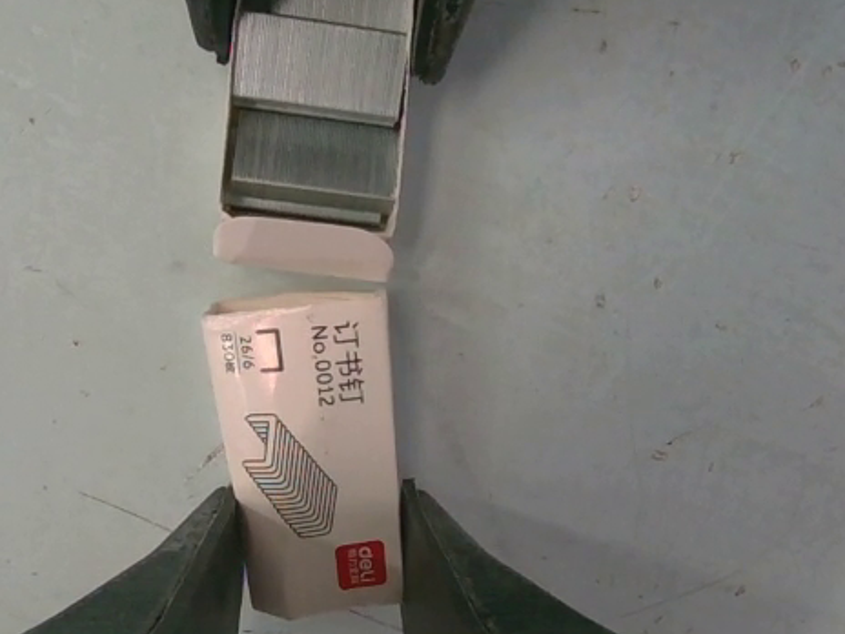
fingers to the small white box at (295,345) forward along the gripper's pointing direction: 0.5 centimeters
